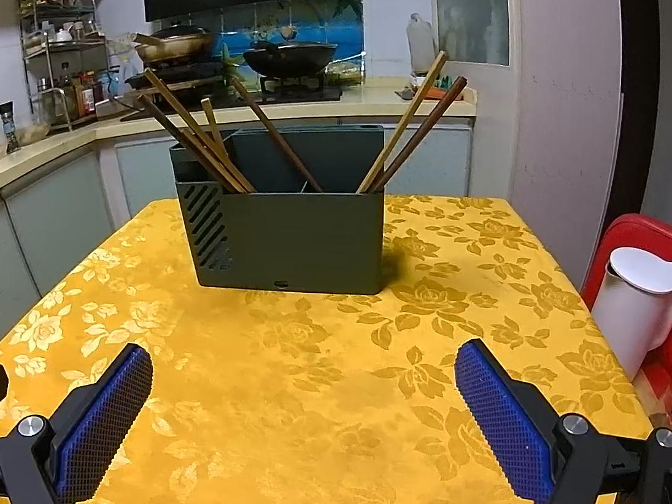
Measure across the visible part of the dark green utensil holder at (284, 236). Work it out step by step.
True size ≈ 15.1 cm
Edges: (277, 146), (277, 289)
Apparent size = 289 - 146 = 143 px
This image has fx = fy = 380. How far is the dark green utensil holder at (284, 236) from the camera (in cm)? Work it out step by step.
Distance = focal length × true size / apparent size = 380 × 15.1 / 143 = 40.1 cm
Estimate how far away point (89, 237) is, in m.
1.103
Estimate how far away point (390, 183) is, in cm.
107.4
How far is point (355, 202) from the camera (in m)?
0.342
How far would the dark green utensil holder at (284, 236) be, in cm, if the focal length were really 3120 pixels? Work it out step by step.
Distance = focal length × true size / apparent size = 3120 × 15.1 / 143 = 329.5 cm
